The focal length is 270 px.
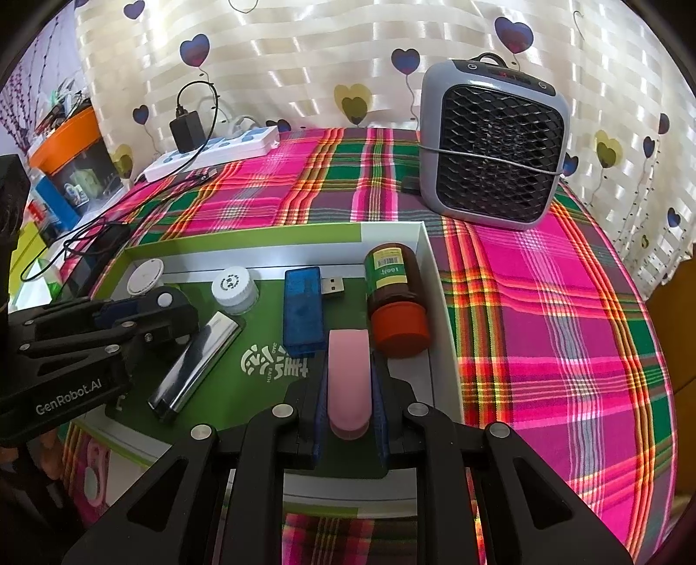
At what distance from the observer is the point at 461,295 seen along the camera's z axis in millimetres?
159

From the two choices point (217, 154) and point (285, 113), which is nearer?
point (217, 154)

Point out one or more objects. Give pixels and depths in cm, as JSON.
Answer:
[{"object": "red cap", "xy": [401, 330], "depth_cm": 11.6}, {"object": "white cap", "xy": [235, 289], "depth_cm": 15.0}, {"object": "blue USB stick", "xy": [302, 310], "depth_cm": 14.1}, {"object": "grey fan heater", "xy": [492, 147], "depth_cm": 14.5}, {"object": "silver bar", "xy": [196, 360], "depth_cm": 13.1}, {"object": "shallow green-rimmed box", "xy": [244, 237], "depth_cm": 16.3}]

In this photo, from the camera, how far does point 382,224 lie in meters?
0.153

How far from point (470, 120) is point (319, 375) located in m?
0.178

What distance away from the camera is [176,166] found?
341mm

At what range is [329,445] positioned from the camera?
0.361 ft

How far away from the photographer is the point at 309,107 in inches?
14.39

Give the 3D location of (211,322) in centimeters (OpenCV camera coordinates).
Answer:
(-8.1, 1.9, 14.6)

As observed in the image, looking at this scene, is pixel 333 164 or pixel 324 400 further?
pixel 333 164

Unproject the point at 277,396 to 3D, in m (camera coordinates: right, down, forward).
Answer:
(-0.035, 0.054, 0.127)

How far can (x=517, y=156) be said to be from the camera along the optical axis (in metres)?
0.142

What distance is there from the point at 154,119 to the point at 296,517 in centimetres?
66.0

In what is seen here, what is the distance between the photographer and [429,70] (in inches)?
5.35

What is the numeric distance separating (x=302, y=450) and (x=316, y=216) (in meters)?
0.188

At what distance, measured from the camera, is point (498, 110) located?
0.408ft

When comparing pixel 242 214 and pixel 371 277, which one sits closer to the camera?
pixel 371 277

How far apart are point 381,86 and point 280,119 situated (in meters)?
0.181
